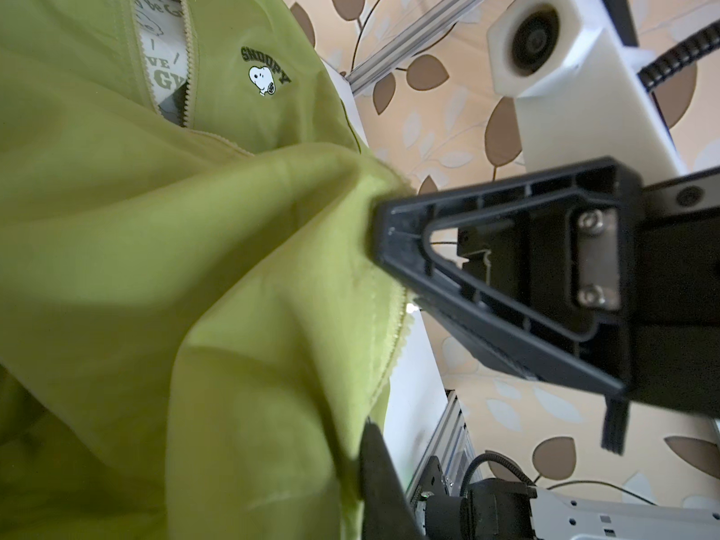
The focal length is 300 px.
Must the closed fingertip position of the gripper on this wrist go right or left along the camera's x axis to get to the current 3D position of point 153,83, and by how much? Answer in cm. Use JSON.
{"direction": "left", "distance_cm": 13.4}

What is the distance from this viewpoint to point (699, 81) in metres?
0.488

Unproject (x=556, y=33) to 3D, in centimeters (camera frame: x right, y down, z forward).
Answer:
(7.9, -9.0, 12.5)

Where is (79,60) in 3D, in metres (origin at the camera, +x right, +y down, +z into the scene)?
(-0.155, -0.108, 0.160)

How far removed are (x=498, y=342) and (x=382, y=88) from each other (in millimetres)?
766

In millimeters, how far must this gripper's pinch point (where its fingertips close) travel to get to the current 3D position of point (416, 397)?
471

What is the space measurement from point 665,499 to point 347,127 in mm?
794

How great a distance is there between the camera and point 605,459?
0.586 m

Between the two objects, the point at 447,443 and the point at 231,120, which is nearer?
the point at 231,120

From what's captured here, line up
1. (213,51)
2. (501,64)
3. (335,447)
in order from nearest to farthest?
(335,447), (501,64), (213,51)

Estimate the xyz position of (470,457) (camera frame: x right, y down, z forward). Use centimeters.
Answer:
(23.6, 37.8, 65.7)

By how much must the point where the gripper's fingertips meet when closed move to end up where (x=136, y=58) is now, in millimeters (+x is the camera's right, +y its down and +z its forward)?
(-138, -177, 92)

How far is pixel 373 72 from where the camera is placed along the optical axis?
710mm

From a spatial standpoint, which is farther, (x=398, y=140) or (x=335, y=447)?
(x=398, y=140)

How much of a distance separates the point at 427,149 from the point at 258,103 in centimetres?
47.5

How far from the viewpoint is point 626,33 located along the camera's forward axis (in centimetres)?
12.8

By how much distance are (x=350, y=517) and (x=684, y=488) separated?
78.4 centimetres

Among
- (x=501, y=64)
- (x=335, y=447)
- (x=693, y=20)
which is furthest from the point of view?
(x=693, y=20)

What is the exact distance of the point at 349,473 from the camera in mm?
76

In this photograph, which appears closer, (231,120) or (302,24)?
(231,120)

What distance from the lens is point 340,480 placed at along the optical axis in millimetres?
75

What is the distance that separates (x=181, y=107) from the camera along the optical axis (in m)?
0.221

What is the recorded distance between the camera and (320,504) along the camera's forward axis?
0.063 metres

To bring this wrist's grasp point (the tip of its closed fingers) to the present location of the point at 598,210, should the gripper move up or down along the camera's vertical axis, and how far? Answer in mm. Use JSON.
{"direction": "up", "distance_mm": 70}

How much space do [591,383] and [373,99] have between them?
0.773 m

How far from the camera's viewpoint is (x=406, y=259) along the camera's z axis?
0.089 metres

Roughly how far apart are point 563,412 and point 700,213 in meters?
0.656
